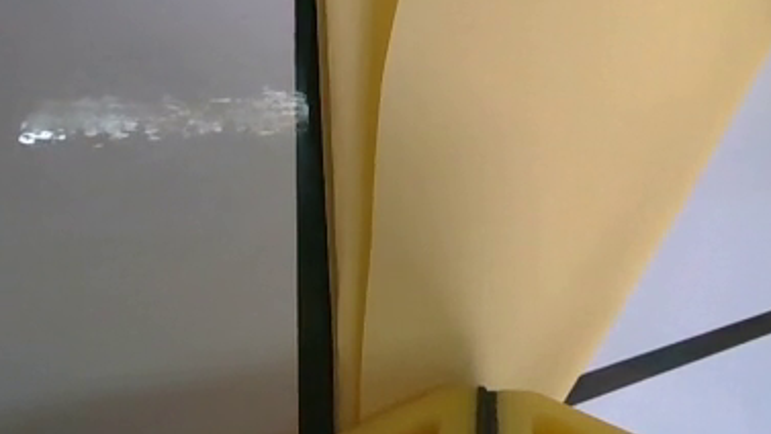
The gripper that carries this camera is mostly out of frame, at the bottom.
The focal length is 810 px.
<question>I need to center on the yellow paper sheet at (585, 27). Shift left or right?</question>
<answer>Looks like right.</answer>
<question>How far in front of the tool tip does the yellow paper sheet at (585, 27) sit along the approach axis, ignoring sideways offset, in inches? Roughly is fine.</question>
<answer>Still 1 in.</answer>
